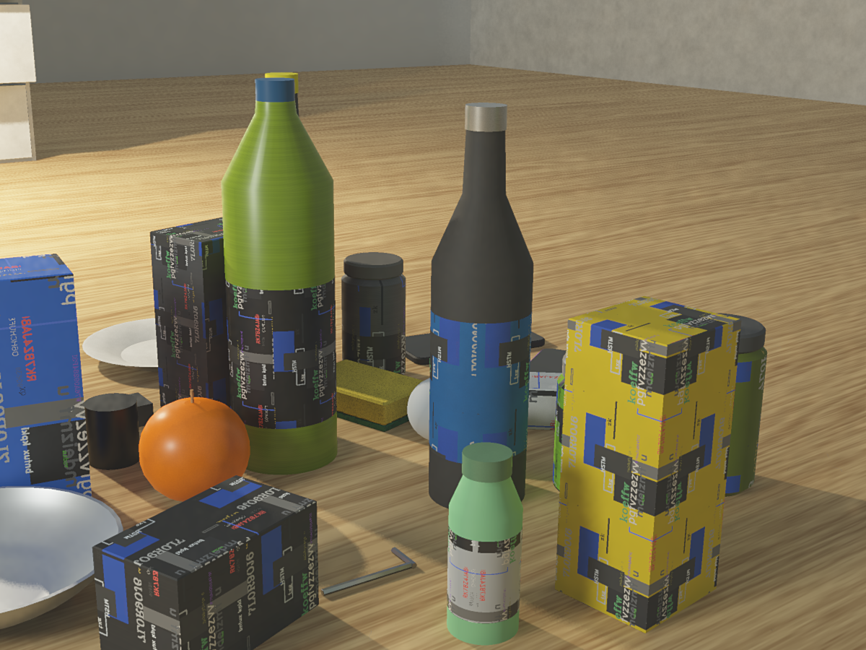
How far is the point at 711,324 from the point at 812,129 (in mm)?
2653

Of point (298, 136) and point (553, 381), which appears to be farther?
point (553, 381)

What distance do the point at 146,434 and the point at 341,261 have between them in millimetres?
789

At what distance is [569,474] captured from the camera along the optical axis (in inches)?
28.52

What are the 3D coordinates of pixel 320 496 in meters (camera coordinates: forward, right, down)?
(0.887, -0.087, 0.133)

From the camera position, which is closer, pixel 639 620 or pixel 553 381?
pixel 639 620

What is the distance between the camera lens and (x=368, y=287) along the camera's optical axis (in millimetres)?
1094

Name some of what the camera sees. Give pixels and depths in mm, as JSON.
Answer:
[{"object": "bottle", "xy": [480, 315], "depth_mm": 816}, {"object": "box", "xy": [210, 571], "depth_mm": 637}]

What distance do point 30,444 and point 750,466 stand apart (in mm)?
544

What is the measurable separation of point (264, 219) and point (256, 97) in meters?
0.10

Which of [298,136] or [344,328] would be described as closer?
[298,136]

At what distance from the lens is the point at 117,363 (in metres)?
1.13

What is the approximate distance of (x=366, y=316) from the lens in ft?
3.62

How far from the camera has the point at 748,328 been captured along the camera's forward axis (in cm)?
87.0

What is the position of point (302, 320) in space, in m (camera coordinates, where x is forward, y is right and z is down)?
(0.892, -0.102, -0.004)

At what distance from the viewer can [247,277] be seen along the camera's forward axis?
88.1 centimetres

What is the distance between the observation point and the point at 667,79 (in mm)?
4431

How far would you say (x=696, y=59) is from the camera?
14.117 ft
